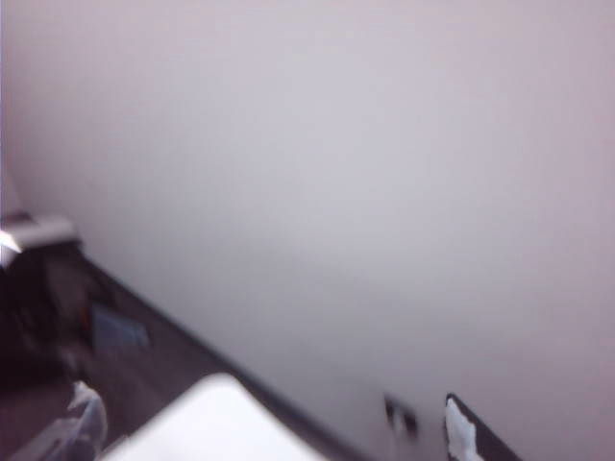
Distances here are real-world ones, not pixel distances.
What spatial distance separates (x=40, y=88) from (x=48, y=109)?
0.08 meters

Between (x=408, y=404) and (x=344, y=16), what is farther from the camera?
(x=408, y=404)

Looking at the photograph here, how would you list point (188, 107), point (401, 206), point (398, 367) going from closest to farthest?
point (401, 206)
point (398, 367)
point (188, 107)

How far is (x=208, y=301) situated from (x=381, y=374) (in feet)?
2.49

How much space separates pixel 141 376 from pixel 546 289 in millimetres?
1589

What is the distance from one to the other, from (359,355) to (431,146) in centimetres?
59.7

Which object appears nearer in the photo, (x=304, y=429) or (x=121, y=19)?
(x=121, y=19)

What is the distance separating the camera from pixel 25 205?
2716 millimetres

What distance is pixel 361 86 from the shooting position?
2.492ft

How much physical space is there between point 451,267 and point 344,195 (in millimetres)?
254

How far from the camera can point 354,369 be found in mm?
1145

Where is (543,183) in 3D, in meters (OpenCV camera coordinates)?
(0.327, -0.064, 0.624)

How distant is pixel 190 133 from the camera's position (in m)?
1.17

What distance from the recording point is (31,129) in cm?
210.8

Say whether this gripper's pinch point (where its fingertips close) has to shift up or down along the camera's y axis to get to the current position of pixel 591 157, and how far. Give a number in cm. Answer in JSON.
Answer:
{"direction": "up", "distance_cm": 13.1}

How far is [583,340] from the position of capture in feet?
2.23

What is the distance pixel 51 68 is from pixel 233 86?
1031 mm

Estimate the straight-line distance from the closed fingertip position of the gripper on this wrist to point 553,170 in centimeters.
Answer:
62.6

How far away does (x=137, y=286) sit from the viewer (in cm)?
204.0

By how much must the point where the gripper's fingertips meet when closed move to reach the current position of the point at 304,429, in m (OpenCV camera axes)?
(-0.021, 0.633, 1.368)

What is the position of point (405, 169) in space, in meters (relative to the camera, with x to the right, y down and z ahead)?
(0.164, -0.105, 0.771)

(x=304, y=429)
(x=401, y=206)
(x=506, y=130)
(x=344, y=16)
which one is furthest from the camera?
(x=304, y=429)

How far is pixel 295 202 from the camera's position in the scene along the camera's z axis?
3.308 feet

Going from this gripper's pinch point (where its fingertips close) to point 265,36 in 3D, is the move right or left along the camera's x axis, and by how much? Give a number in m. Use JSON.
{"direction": "left", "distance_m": 0.083}

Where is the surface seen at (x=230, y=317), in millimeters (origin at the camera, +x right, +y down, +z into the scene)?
(-289, 308, 1522)

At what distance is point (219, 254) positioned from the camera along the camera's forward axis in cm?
136.8

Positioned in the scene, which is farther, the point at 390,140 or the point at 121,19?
the point at 121,19
